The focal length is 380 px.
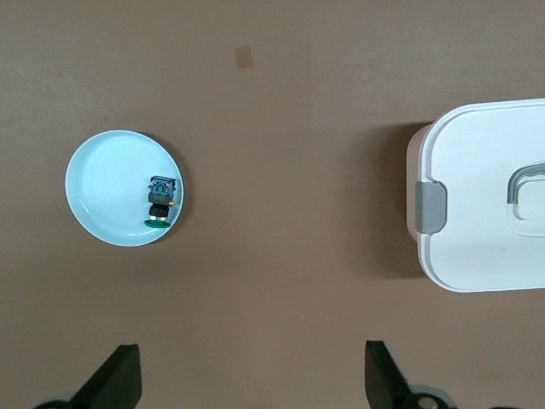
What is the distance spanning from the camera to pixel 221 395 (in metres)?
0.70

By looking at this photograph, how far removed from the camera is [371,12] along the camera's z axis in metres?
0.56

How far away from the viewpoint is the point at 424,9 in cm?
55.8

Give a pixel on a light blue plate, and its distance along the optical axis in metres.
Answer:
(104, 182), 0.615 metres

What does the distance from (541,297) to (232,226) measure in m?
0.55

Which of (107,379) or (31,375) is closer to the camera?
(107,379)

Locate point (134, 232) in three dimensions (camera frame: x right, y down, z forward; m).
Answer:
(-0.228, 0.046, 0.630)

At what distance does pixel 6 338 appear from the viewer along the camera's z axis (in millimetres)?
680

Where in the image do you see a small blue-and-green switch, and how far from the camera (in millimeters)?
(163,200), 590 millimeters

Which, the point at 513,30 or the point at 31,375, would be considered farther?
the point at 31,375

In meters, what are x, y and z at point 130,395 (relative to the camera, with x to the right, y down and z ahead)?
(-0.053, 0.071, 0.140)

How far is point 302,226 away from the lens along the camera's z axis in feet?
2.06

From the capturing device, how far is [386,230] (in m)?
0.63

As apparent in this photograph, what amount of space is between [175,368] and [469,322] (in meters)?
0.53

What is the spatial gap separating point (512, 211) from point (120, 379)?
0.49 meters

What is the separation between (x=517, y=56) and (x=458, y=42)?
0.308ft

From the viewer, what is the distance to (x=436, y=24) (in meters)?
0.56

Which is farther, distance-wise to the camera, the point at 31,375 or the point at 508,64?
the point at 31,375

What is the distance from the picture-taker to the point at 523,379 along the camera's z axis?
0.68 metres
